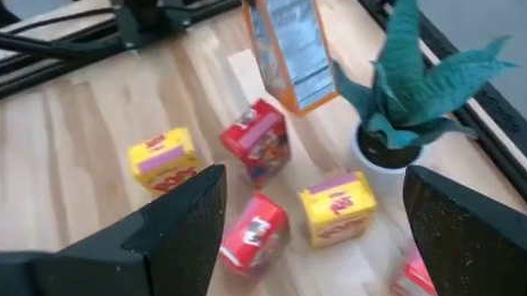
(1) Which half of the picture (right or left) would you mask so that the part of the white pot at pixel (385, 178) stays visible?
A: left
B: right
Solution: A
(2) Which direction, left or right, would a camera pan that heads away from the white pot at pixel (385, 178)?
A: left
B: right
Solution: A
